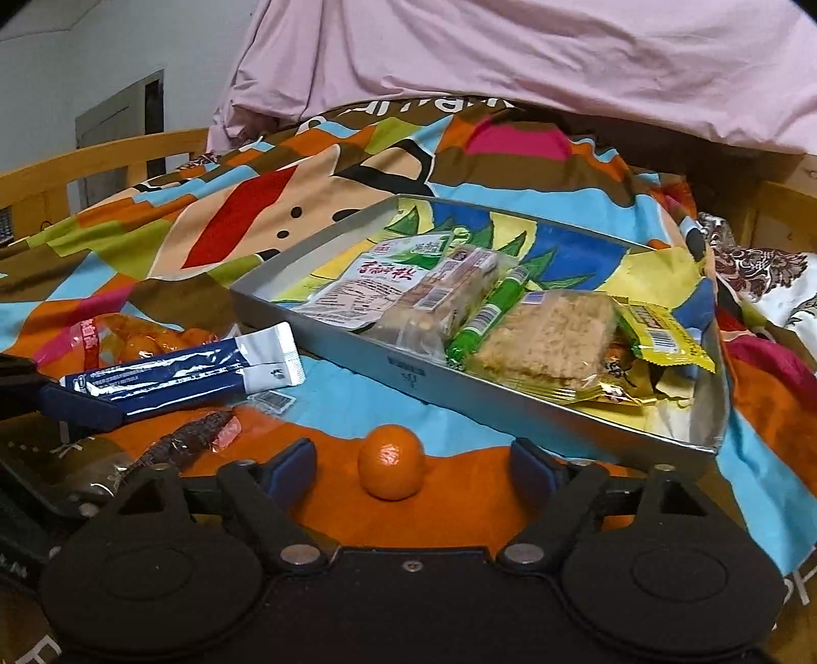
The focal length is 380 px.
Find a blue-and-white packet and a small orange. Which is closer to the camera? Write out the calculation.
Blue-and-white packet: at (174, 371), depth ≈ 20.3 cm
Small orange: at (391, 463), depth ≈ 15.7 cm
Depths: 15.7 < 20.3
Closer: small orange
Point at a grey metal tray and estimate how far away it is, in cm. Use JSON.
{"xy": [460, 388], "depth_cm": 19.3}
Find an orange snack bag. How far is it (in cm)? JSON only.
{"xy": [138, 337], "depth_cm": 21.8}
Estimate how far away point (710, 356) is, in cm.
19.1
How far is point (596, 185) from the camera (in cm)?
40.4
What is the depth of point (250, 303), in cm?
27.4
